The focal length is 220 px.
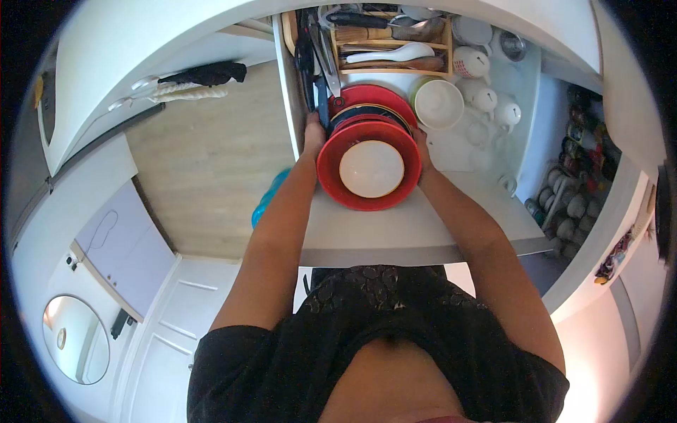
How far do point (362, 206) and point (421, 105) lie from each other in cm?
31.3

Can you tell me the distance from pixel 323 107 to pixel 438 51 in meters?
0.285

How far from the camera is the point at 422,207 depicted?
1.357ft

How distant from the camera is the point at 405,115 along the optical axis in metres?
0.419

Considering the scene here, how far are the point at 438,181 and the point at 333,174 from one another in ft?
0.660

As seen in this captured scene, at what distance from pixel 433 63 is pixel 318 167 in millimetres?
343

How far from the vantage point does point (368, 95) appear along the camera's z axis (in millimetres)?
402

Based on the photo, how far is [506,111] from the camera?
0.351 meters

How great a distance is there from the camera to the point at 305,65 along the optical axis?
0.350 meters

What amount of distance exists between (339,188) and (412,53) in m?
0.333

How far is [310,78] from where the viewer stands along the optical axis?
1.212 feet

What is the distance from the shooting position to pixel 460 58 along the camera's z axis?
1.008ft

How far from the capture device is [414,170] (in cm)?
38.7

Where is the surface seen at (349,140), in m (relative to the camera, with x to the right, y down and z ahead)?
(0.017, -0.130, 0.369)

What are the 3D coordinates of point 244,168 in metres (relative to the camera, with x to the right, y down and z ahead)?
(-0.554, -0.264, 1.145)

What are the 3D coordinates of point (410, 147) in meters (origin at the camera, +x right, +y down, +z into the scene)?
(0.123, -0.119, 0.357)

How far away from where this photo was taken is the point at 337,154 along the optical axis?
0.384 m
